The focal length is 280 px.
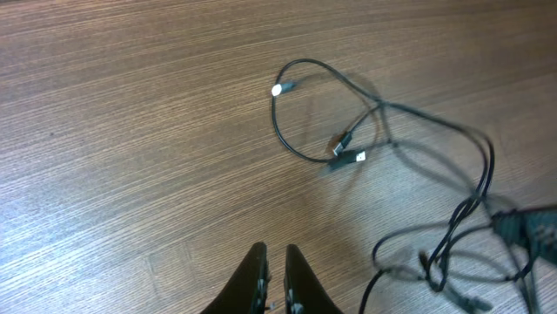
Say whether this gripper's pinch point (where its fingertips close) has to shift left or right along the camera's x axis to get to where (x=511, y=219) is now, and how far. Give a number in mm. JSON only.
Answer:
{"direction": "right", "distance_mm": 172}

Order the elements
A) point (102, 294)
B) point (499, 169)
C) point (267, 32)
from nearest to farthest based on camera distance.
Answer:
point (102, 294) < point (267, 32) < point (499, 169)

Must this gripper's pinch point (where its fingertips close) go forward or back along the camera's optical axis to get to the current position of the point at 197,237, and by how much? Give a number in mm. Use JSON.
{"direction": "forward", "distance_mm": 187}

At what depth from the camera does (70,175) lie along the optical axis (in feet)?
0.868

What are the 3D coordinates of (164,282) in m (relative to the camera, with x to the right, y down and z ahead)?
(-0.109, 0.119, 0.268)

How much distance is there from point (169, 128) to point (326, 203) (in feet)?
0.623

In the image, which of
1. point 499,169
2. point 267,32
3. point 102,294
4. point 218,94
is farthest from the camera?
point 499,169

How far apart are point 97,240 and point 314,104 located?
266 mm

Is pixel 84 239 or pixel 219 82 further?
pixel 219 82

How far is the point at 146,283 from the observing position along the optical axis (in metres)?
0.264

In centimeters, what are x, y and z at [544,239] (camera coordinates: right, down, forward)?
(18.2, 5.6, 19.2)

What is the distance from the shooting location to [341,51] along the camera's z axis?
1.191ft

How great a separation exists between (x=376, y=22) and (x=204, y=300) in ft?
1.315

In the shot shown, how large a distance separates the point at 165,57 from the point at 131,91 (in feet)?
0.171

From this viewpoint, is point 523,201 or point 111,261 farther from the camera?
point 523,201

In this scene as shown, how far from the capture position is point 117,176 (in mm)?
274

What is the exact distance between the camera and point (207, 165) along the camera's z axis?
29.7 cm

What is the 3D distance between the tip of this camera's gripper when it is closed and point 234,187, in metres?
0.209

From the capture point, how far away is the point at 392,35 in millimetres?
388

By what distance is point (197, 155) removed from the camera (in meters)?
0.296

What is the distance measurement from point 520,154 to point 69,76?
58.2cm

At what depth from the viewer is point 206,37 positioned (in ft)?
1.055

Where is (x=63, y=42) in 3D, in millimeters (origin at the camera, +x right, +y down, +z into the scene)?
(-219, -117, 283)

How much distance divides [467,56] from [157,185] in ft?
1.512

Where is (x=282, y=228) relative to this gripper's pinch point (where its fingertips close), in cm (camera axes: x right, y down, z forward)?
(0.5, 4.2, 20.9)

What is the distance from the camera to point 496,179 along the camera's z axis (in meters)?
0.388

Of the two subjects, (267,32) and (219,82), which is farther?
(267,32)
